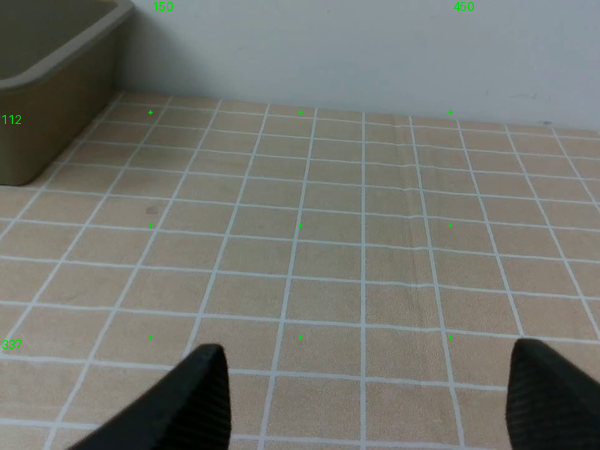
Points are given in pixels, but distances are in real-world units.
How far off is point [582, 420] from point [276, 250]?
31.5 centimetres.
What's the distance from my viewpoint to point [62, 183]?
45.5 centimetres.
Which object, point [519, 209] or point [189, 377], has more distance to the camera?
Point [519, 209].
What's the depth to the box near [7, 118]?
40.0 centimetres.
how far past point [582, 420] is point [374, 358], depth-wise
23.0 centimetres.
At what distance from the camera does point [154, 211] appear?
42.6 centimetres.
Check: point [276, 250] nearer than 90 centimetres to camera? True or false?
True.
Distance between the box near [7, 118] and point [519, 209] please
37.7 centimetres.
